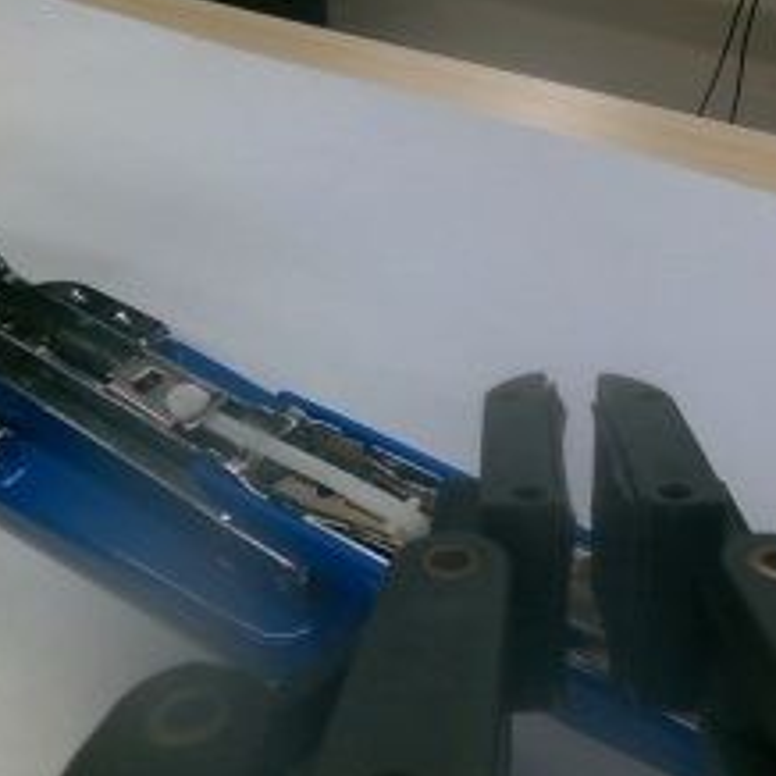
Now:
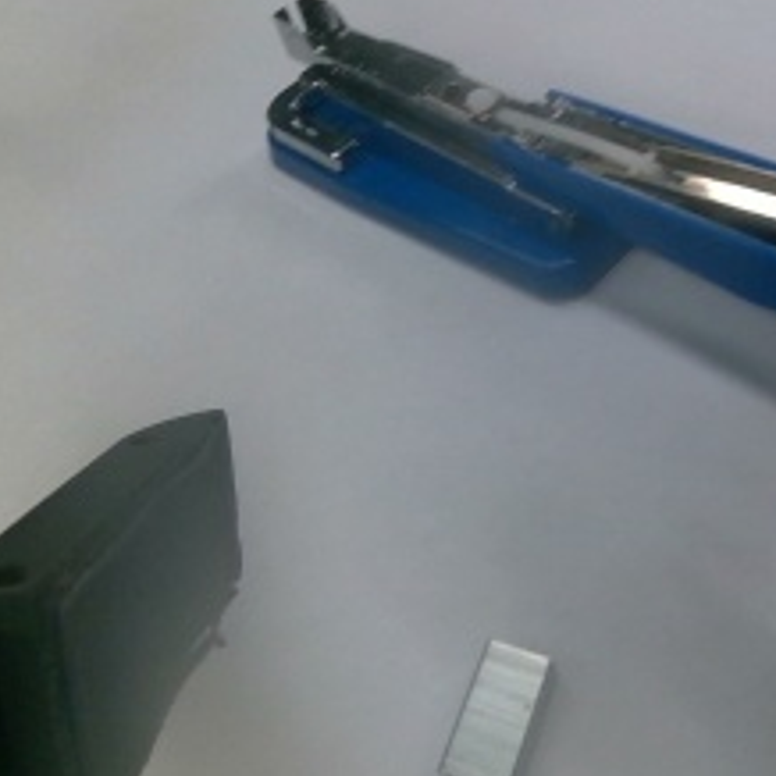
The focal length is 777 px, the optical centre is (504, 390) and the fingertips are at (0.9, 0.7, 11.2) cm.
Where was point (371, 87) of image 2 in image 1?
[35, 361]
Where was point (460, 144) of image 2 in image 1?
[154, 454]
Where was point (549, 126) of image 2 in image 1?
[278, 445]
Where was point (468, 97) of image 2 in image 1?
[169, 393]
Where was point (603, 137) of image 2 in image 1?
[349, 468]
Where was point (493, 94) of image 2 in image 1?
[203, 392]
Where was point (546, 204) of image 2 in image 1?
[270, 550]
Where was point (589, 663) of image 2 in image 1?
out of view
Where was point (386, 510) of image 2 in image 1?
out of view
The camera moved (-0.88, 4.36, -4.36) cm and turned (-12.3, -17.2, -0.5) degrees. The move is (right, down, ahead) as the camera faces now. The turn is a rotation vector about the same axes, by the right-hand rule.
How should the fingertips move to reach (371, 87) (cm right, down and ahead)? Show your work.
Same point in image 1: (35, 361)
Lens distortion: small
Corrected for the turn = (35, 361) rotated by (12.3, 17.2, 0.5) degrees = (304, 200)
Disparity in y = 200 - 87 = 113 px
Pixels from centre = 200 - 390 = -190 px
Depth = (focal length * move down - pixels from centre * move ahead) / disparity = (777 * 4.36 - (-190) * (-4.36)) / 113 = (3387.72 - 828.4) / 113 = 2559.32 / 113 = 22.6 cm
Right of the camera = (x - centre x) * depth / focal length = (371 - 504) * 22.6 / 777 = -3.9 cm
Down from the camera = (y - centre y) * depth / focal length = (87 - 390) * 22.6 / 777 = -8.8 cm
Offset = (right, down, depth) - fingertips = (-3.9, -8.8, 22.6) - (0.9, 0.7, 11.2) = (-4.8, -9.5, 11.4) cm
Would the fingertips close on that exact spot? no
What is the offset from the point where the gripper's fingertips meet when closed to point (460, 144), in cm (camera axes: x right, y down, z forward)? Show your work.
Same point in image 1: (154, 454)
Lens distortion: small
Corrected for the turn = (154, 454) rotated by (12.3, 17.2, 0.5) degrees = (408, 285)
Disparity in y = 285 - 144 = 141 px
Pixels from centre = 285 - 390 = -105 px
Depth = (focal length * move down - pixels from centre * move ahead) / disparity = (777 * 4.36 - (-105) * (-4.36)) / 141 = (3387.72 - 457.8) / 141 = 2929.92 / 141 = 20.8 cm
Right of the camera = (x - centre x) * depth / focal length = (460 - 504) * 20.8 / 777 = -1.2 cm
Down from the camera = (y - centre y) * depth / focal length = (144 - 390) * 20.8 / 777 = -6.6 cm
Offset = (right, down, depth) - fingertips = (-1.2, -6.6, 20.8) - (0.9, 0.7, 11.2) = (-2.1, -7.3, 9.6) cm
Would the fingertips close on that exact spot? no
